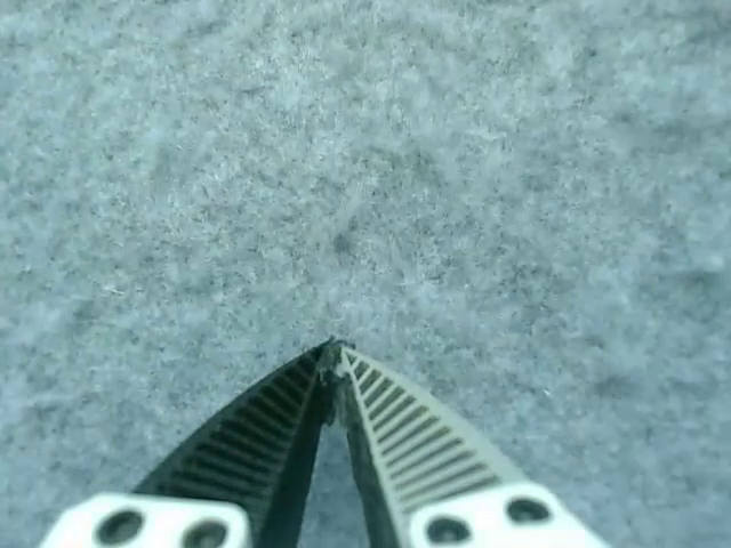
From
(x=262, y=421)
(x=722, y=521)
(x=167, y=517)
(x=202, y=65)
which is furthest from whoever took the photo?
(x=202, y=65)

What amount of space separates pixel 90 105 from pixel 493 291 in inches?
5.15

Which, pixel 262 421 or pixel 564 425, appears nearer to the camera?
pixel 262 421

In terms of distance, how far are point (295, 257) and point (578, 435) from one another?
0.088 m

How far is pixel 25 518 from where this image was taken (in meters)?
0.143

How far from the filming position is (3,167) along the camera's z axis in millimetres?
157

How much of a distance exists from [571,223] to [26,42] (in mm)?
173

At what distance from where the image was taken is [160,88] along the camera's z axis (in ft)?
0.505

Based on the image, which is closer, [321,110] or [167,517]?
[167,517]

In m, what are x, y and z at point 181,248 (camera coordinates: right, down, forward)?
(-0.053, -0.007, 0.148)

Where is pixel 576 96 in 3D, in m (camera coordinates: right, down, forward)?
(0.058, -0.048, 0.141)

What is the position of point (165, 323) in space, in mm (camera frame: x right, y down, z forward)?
(-57, 14, 146)

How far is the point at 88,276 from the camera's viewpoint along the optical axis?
149mm

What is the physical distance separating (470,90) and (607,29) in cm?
4.1

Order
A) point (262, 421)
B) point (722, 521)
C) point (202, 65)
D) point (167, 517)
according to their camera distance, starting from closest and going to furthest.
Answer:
point (167, 517) < point (262, 421) < point (722, 521) < point (202, 65)

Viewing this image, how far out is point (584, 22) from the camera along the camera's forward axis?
14.3cm

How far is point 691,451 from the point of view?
0.129m

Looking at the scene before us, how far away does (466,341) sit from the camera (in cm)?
13.7

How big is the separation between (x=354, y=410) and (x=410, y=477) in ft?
0.088

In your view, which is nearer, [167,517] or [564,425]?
[167,517]

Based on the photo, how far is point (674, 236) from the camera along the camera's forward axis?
13.5cm

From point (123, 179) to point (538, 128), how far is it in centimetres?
11.9

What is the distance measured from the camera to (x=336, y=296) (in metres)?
0.142
